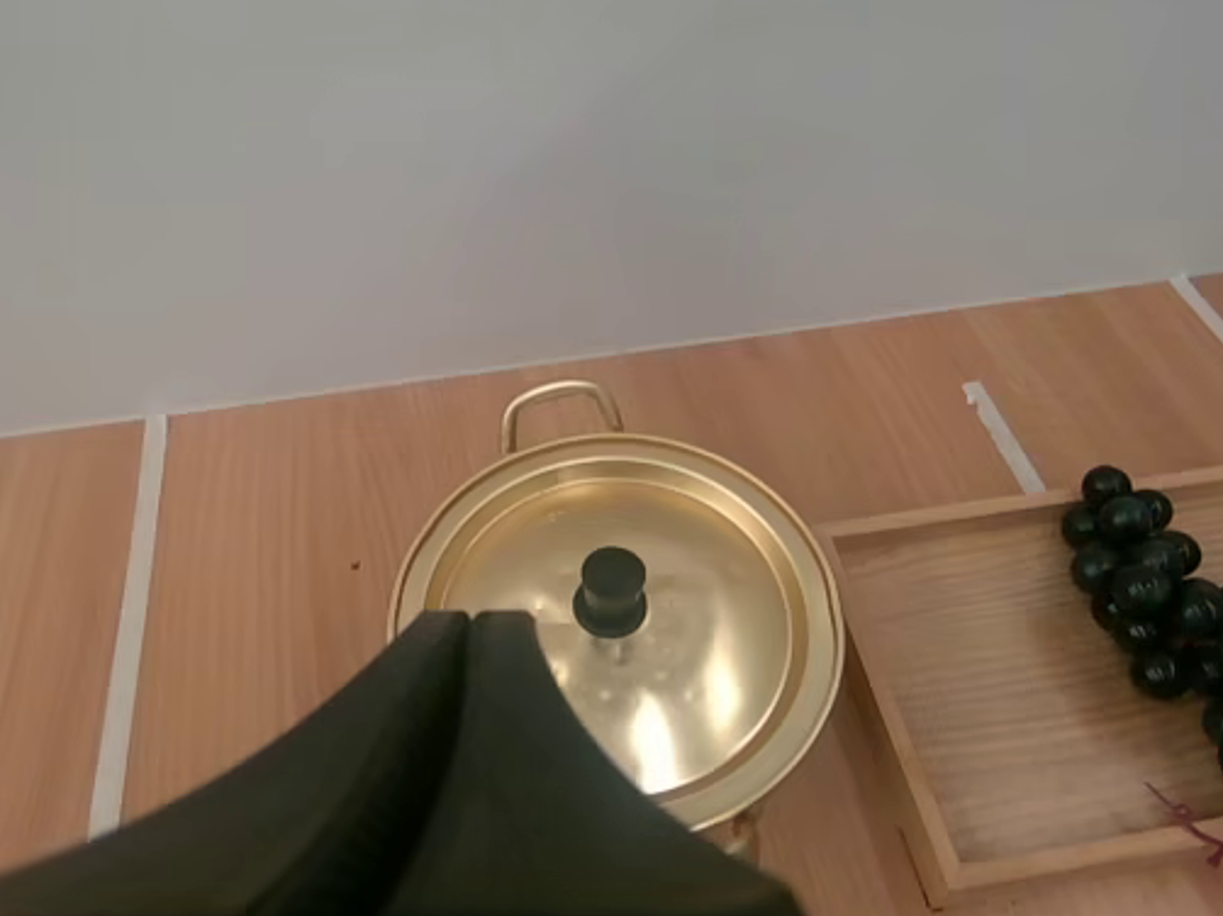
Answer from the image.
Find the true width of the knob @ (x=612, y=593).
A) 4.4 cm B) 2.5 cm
B

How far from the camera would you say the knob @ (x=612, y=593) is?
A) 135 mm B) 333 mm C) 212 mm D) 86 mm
B

